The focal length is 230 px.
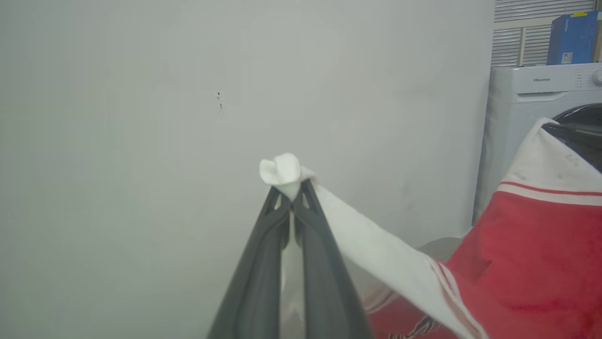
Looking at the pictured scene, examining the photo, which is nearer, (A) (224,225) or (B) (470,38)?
(A) (224,225)

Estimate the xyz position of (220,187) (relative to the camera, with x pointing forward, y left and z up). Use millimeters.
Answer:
(547, 185, -57)

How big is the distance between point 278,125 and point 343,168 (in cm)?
24.1

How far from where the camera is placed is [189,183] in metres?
0.517

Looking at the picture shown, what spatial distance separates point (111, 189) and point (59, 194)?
8.6cm

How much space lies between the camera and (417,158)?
32.17 inches

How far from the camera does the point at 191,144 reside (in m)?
0.505

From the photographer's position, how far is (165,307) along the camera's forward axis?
1.801ft

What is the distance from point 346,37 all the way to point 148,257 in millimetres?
736

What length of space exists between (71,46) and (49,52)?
0.121ft

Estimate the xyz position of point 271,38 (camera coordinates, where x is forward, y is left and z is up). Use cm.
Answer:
(53.8, 6.3, 29.4)

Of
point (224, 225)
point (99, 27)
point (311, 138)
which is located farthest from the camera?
point (311, 138)

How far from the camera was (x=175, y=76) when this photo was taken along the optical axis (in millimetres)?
471

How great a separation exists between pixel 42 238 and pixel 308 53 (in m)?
0.695

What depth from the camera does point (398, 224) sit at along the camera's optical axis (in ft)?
2.766

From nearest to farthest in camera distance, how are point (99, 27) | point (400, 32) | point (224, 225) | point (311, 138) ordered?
point (99, 27)
point (224, 225)
point (311, 138)
point (400, 32)

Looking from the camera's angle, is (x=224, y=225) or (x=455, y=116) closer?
(x=224, y=225)

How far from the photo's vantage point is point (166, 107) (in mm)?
474

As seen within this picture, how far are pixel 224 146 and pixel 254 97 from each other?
137mm

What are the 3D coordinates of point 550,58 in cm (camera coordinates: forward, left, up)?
(87.2, -103.6, 43.1)

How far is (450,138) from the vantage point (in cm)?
87.8

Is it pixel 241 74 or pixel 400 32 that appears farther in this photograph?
pixel 400 32

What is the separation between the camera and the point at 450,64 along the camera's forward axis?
0.732 m
